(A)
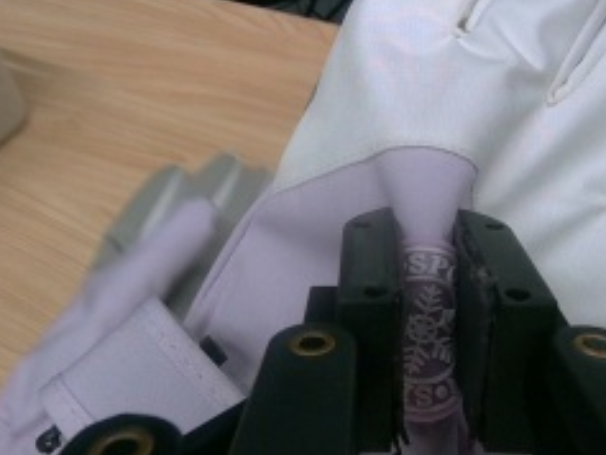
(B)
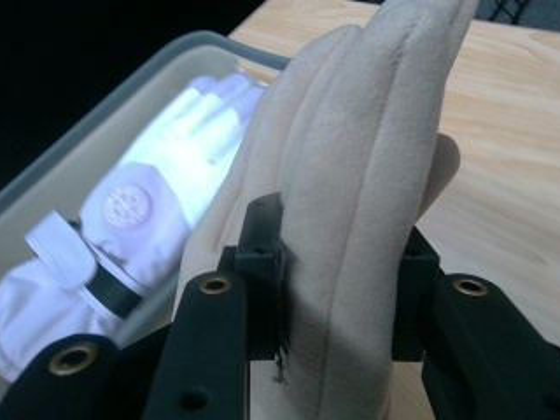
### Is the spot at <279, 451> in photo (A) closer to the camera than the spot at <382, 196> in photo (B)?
Yes

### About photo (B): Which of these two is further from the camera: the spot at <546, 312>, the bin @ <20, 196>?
The bin @ <20, 196>

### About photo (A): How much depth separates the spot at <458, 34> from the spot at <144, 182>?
25.2cm

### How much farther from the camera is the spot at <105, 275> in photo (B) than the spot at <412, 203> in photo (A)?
12.5cm

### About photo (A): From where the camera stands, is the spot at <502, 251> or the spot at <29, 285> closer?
The spot at <502, 251>

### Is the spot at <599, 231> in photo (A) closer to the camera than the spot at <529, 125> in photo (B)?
Yes

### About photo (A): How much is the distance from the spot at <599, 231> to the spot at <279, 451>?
11.5cm

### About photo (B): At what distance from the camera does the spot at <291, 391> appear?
8.5cm

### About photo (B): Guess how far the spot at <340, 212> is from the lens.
7.7cm

